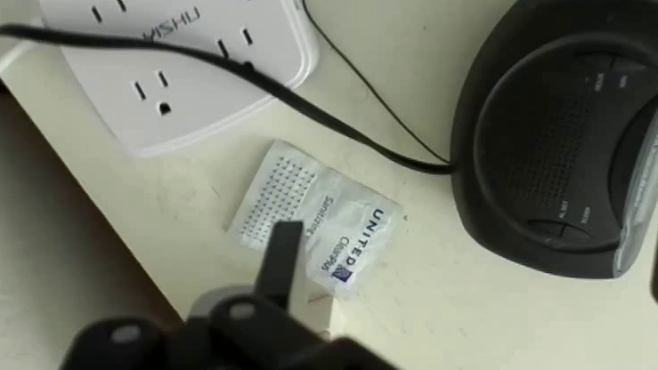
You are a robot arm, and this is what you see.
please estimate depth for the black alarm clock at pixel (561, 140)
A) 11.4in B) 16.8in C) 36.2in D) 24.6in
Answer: A
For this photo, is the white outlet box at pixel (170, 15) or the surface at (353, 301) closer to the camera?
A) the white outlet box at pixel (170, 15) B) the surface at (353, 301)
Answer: A
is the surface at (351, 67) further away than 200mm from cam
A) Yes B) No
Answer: A
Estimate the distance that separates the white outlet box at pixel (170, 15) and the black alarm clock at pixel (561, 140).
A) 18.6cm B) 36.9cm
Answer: A
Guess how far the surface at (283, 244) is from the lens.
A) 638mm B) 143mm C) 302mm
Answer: B
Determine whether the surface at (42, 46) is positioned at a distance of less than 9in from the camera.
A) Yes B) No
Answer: B
